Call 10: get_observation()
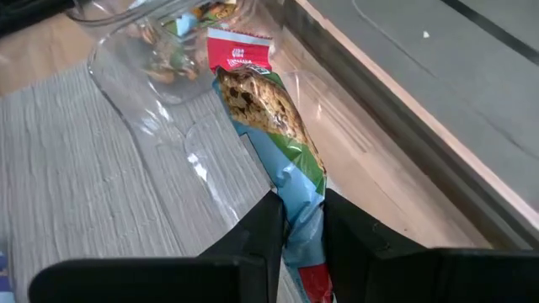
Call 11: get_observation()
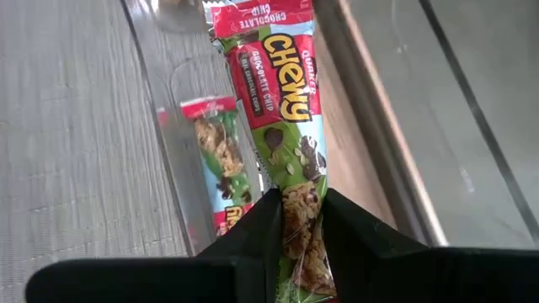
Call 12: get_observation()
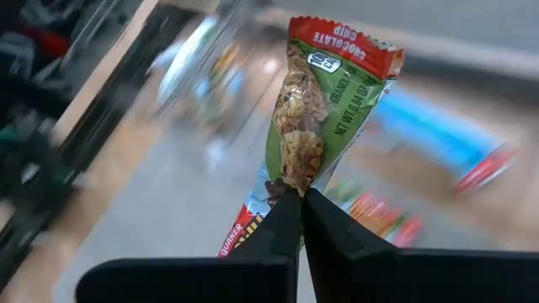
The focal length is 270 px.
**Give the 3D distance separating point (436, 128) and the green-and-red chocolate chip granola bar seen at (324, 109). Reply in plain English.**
My estimate is 17.4 centimetres.

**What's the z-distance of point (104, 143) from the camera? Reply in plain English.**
44.5 centimetres or so.

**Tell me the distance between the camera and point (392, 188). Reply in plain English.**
I'd estimate 23.1 centimetres.

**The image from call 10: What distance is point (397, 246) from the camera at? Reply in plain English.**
Depth: 6.0 centimetres.

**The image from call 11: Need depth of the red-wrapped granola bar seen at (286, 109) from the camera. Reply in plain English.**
9.6 centimetres or so.

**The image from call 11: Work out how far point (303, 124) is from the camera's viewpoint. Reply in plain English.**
Point (303, 124) sits about 9.6 centimetres away.

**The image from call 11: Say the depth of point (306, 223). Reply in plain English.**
Looks like 9.4 centimetres.

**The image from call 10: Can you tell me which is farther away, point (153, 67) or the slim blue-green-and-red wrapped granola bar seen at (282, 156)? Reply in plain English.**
The more distant is point (153, 67).

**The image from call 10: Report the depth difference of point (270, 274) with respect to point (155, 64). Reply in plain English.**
Depth difference is -22.8 centimetres.

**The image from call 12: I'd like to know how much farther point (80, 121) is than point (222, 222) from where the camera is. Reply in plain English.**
Close to 17.6 centimetres.

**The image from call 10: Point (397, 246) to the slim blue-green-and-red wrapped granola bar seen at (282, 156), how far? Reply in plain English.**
Roughly 4.7 centimetres.

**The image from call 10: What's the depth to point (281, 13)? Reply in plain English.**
I'd say 30.5 centimetres.

